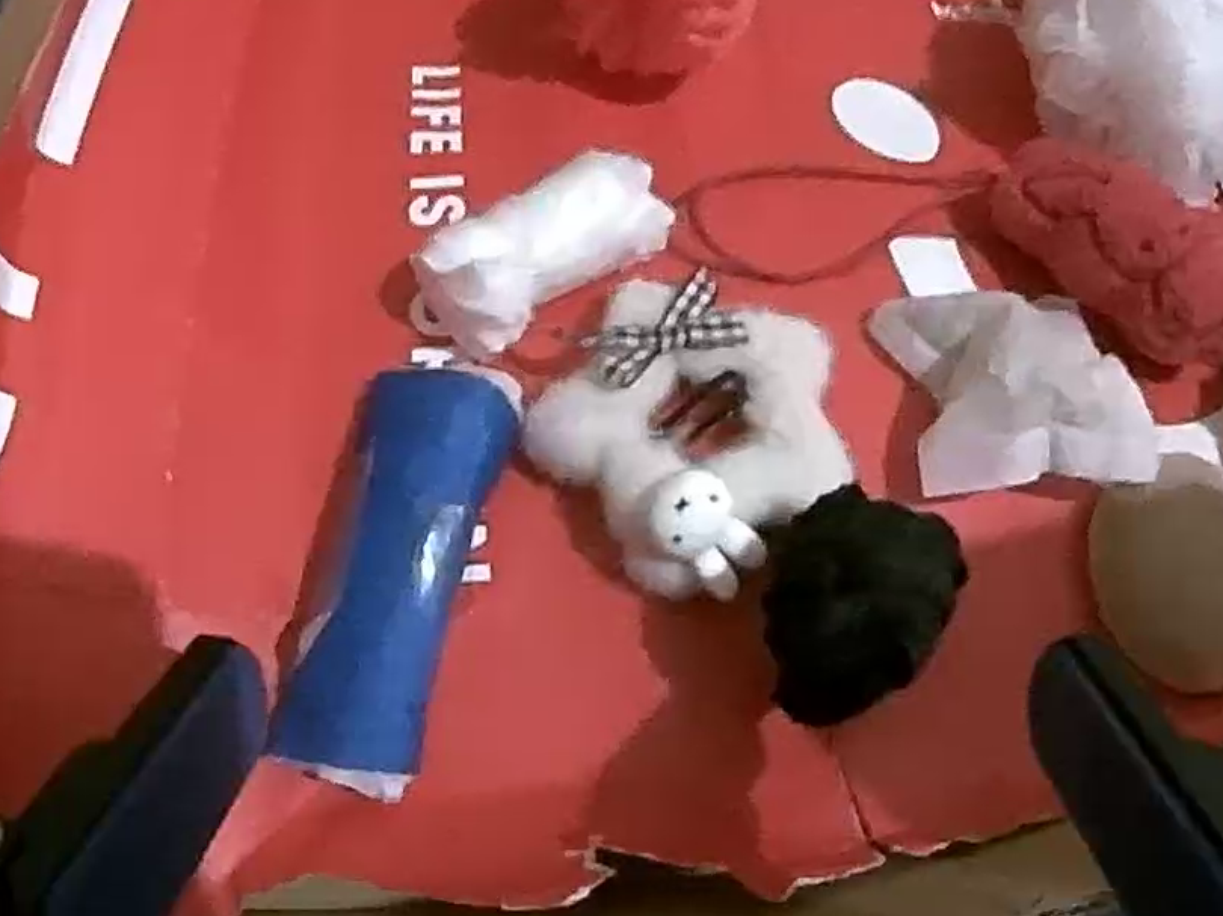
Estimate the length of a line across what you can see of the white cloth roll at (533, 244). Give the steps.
Physical span ≈ 2.3 cm
Endpoints: (502, 199), (567, 294)
Apparent span = √((567 − 502)² + (294 − 199)²) = 115 px
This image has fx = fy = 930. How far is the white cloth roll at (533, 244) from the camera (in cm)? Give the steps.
Depth = focal length × physical span / apparent span = 930 × 2.3 / 115 = 18.6 cm
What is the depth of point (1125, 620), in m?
0.166
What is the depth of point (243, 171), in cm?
18.9
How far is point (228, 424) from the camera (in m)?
0.163
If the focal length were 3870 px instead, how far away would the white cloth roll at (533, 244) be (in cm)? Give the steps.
Depth = focal length × physical span / apparent span = 3870 × 2.3 / 115 = 77.4 cm
